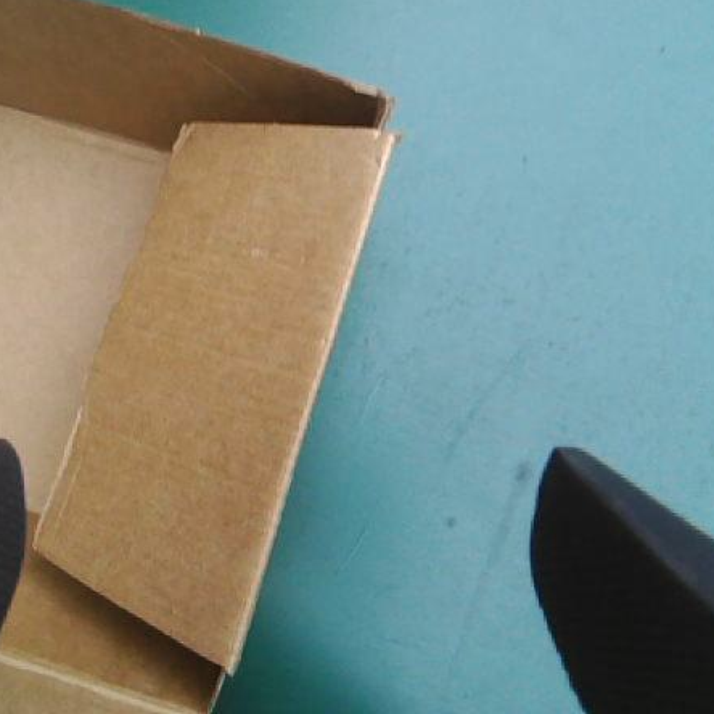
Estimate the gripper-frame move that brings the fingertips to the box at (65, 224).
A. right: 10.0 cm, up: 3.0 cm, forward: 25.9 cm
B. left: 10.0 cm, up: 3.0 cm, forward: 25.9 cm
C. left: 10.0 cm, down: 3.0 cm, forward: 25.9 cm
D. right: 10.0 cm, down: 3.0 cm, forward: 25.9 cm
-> C
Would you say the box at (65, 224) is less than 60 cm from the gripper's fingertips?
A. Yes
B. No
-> A
